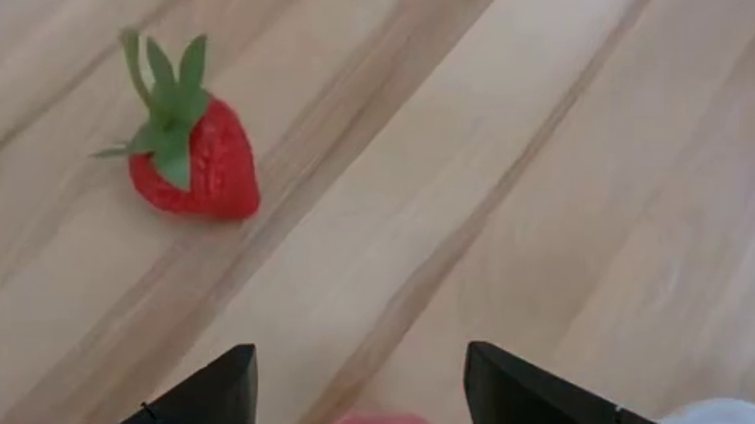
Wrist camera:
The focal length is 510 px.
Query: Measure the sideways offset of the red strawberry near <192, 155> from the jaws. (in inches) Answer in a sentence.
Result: To be in line with the red strawberry near <192, 155>, the fingertips should slide 1.5 in left.
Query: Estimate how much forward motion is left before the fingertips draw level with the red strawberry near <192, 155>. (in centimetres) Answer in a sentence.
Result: The along-axis distance from the fingertips to the red strawberry near <192, 155> works out to 2.6 cm.
